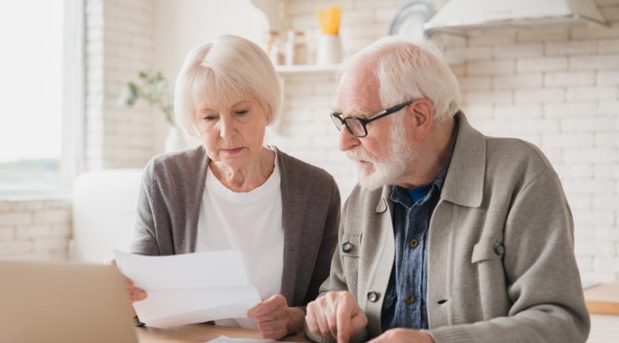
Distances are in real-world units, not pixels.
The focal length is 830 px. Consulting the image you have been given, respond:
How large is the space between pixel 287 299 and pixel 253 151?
0.40m

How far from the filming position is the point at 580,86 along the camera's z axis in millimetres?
4148

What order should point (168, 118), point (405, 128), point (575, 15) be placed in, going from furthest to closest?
1. point (168, 118)
2. point (575, 15)
3. point (405, 128)

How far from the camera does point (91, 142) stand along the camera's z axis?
197 inches

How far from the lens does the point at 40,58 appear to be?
15.8 ft

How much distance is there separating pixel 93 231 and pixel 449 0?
234cm

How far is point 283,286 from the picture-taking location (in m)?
2.17

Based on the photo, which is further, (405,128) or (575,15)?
(575,15)

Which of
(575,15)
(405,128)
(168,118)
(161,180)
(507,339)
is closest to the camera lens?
(507,339)

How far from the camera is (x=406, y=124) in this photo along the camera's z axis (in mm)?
1759

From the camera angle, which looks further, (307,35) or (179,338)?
(307,35)

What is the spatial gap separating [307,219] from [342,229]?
0.88 ft

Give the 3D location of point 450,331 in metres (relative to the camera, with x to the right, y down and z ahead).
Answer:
(0.25, 0.28, 1.46)

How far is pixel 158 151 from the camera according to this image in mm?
5312

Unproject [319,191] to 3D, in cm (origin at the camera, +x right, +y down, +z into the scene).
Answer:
(3, 6, 224)

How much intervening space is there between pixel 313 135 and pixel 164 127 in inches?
42.3

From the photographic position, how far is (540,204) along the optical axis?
1564 millimetres

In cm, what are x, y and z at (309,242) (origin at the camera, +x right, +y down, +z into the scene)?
(0, 19, 220)

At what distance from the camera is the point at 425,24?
4.07 metres

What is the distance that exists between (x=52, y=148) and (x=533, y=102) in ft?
9.07

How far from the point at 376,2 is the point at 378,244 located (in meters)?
3.02

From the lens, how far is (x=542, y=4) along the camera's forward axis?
12.4 ft

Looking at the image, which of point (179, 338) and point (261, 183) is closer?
point (179, 338)
